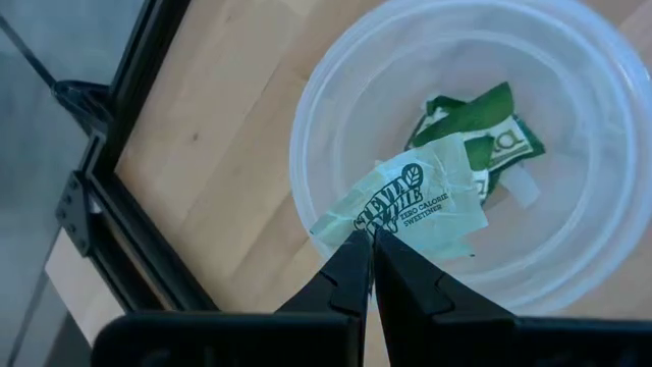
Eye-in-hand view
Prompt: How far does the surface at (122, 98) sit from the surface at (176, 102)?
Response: 5.1 centimeters.

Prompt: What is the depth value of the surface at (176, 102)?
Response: 27.5 centimeters.

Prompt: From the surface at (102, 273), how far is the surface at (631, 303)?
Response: 39.4 centimeters.

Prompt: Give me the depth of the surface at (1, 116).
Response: 211.4 centimeters.

